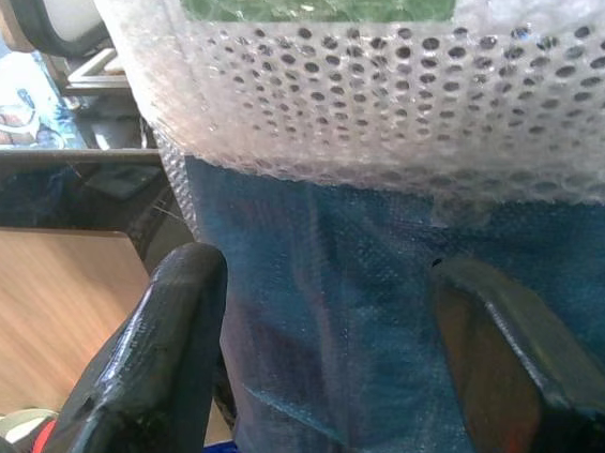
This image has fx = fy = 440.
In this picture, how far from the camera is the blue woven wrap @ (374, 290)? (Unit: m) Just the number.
0.227

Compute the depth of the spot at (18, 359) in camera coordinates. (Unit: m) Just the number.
0.730

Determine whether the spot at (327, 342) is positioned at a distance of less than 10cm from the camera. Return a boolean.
false

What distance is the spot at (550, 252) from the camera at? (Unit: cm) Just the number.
18.4

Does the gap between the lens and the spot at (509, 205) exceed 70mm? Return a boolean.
true

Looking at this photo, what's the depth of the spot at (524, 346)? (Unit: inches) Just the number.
2.6

